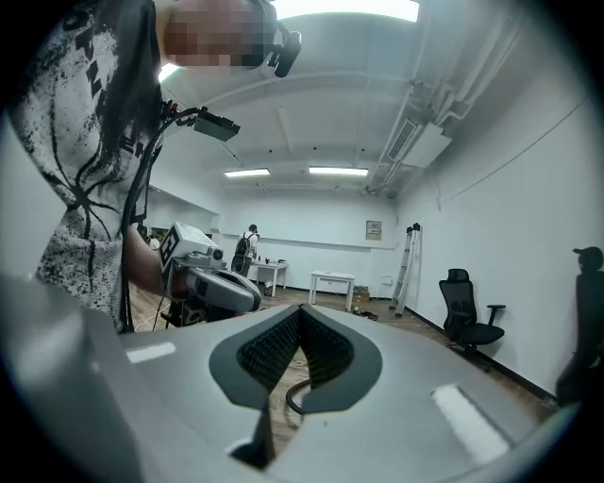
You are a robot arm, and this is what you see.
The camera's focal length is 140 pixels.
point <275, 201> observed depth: 168.2 in
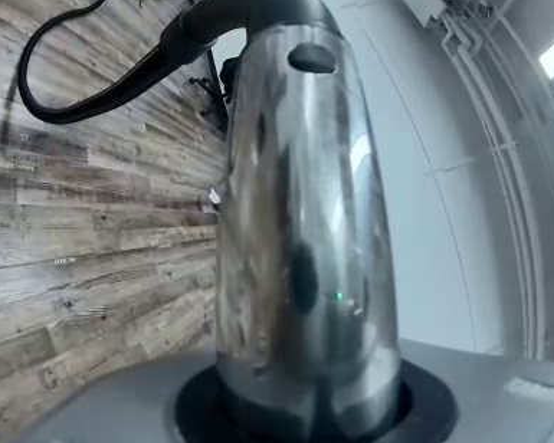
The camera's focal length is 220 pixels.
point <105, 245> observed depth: 31.9 in
